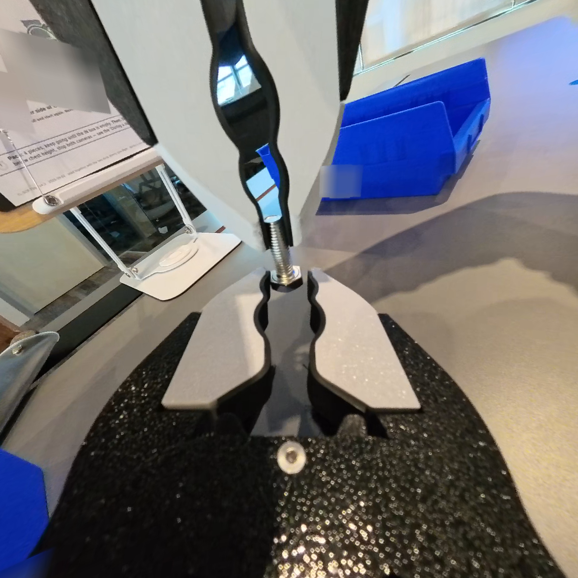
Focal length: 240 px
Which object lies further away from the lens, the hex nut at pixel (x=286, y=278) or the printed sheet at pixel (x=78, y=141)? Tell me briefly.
The printed sheet, I'd say.
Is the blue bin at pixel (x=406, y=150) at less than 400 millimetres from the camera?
yes
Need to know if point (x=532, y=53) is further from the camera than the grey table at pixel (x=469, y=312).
yes
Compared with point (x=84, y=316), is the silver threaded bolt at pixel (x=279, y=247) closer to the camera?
yes
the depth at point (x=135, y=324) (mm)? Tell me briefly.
About 325 millimetres from the camera.
